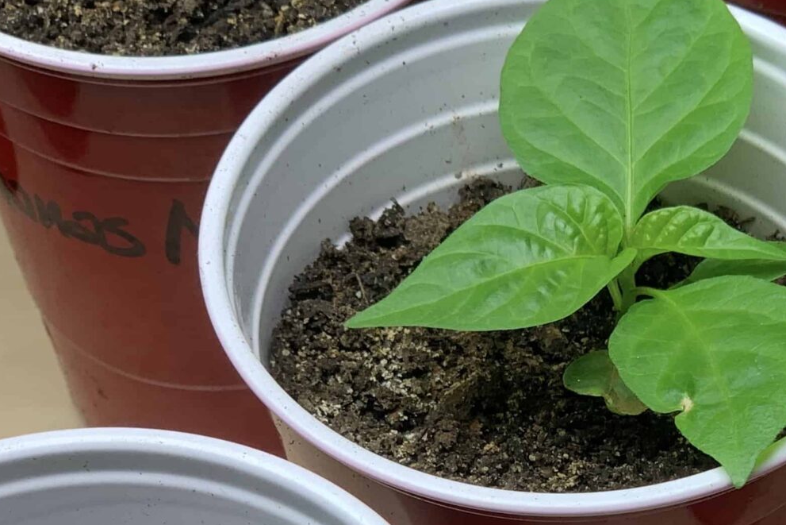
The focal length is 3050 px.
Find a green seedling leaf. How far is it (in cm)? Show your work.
Location: (626, 80)
Endpoints: (523, 167), (722, 1)
Apparent size = sqrt((722 - 523)^2 + (167 - 1)^2) = 259 px
Physical size: about 3.3 cm
Depth = focal length * physical size / apparent size = 3050 * 3.3 / 259 = 38.9 cm
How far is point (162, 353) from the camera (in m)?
0.463
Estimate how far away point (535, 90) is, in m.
0.386
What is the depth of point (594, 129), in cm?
38.4
